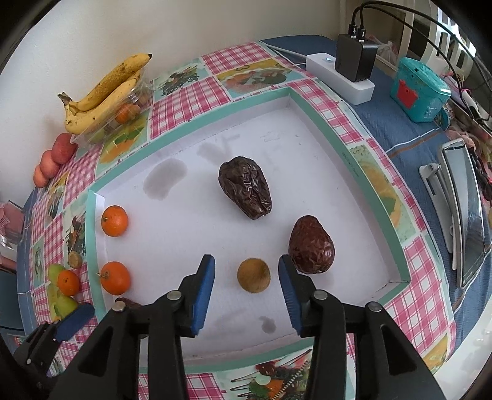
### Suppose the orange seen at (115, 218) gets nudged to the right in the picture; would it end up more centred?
Yes

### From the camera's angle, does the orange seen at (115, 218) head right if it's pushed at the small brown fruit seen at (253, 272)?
Yes

